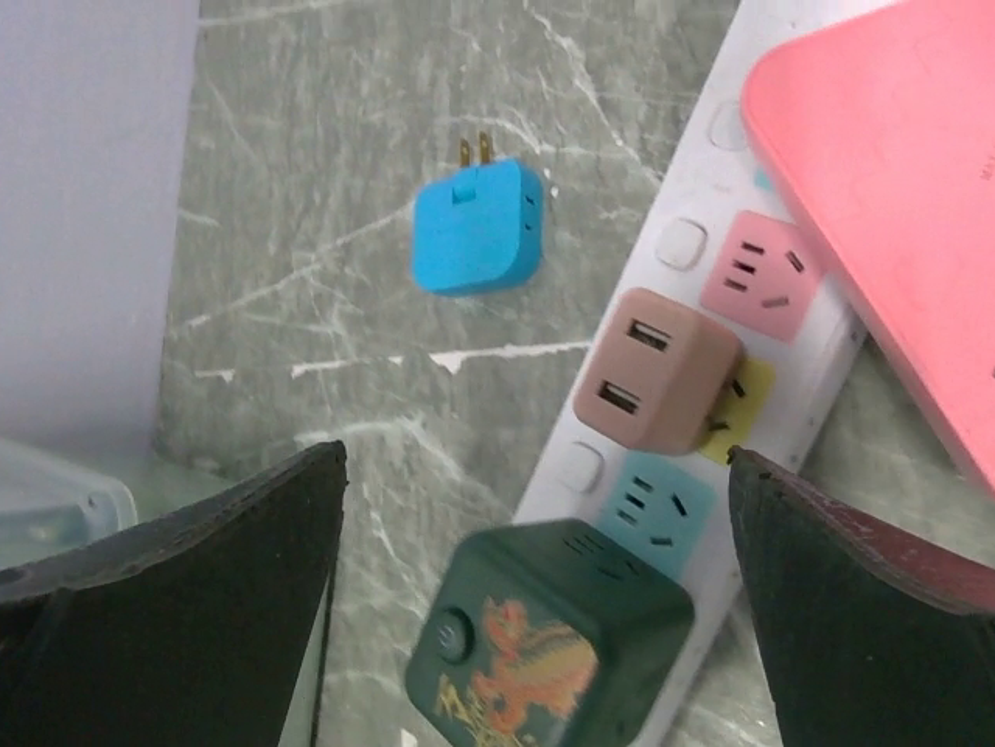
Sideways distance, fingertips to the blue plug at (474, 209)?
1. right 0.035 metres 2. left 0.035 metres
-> 2
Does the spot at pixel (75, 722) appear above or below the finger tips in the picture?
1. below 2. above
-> 1
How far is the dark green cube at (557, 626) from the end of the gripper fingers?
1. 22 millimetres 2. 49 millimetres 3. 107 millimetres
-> 2
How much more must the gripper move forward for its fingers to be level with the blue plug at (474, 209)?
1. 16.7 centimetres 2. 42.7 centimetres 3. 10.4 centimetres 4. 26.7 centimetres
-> 1
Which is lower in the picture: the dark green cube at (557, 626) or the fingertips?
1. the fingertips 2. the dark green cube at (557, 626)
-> 2
